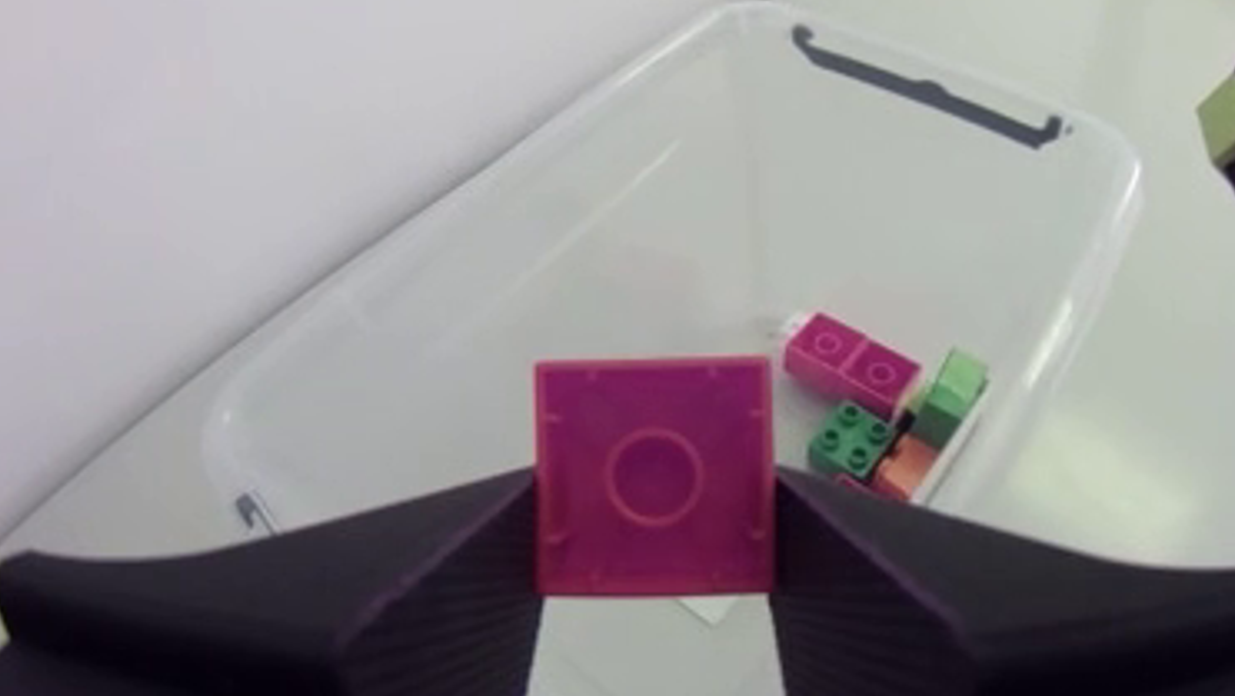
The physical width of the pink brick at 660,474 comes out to 0.03m.
